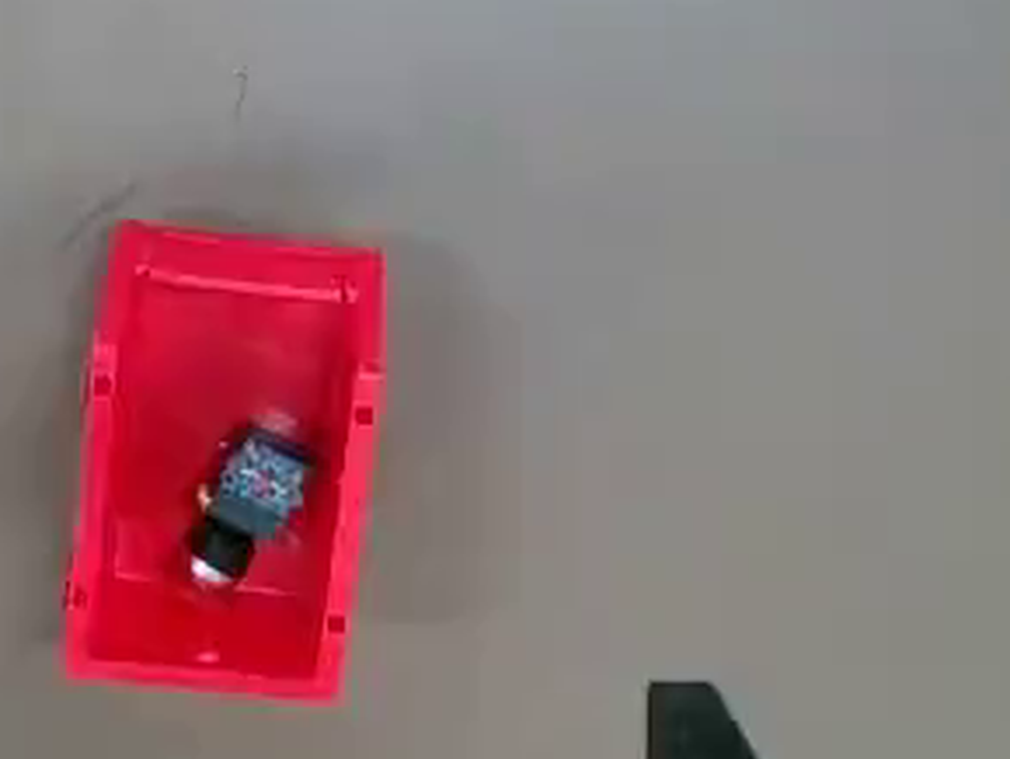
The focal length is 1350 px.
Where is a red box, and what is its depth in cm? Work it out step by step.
Position in the image: (228, 332)
Edges: (203, 686), (248, 239)
Apparent size = √((248 − 203)² + (686 − 239)²) = 449 px
Actual size ≈ 17.9 cm
Distance from the camera = focal length × actual size / apparent size = 1350 × 17.9 / 449 = 53.8 cm
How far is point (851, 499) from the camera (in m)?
0.619
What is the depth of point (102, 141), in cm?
58.8
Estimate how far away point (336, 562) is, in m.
0.520
